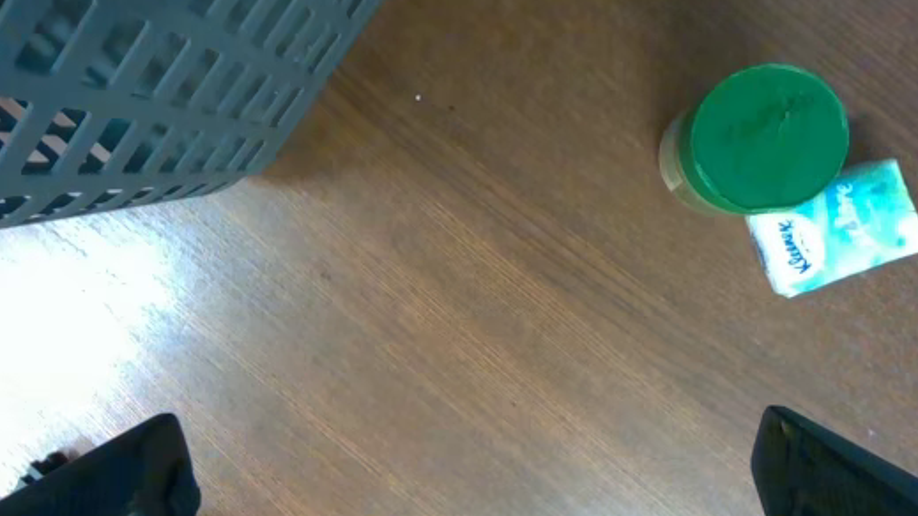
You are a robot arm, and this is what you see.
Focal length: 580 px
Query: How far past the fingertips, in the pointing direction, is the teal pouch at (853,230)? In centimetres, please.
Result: The approach-axis offset between the TCP and the teal pouch at (853,230) is 19.9 cm.
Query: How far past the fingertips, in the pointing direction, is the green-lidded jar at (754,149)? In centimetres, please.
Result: The approach-axis offset between the TCP and the green-lidded jar at (754,149) is 17.4 cm.
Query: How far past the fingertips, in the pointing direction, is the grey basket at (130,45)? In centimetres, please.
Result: The approach-axis offset between the TCP and the grey basket at (130,45) is 12.0 cm.
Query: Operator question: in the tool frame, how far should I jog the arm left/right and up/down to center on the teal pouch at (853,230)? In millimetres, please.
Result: The in-plane displacement from the gripper axis to the teal pouch at (853,230) amounts to 197 mm right and 54 mm down.
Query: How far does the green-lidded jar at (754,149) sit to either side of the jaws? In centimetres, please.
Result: Centering the tool tip on the green-lidded jar at (754,149) calls for a sideways translation of 12.3 cm right.
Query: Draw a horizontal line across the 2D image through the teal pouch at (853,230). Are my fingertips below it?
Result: Yes.
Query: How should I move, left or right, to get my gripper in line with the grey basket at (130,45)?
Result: From the hand's current position, the grey basket at (130,45) is to the left.
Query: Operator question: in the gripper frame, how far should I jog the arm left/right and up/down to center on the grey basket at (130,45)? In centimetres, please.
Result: To center the grey basket at (130,45) on the tool axis, the gripper moves 11.0 cm left and 4.8 cm up.
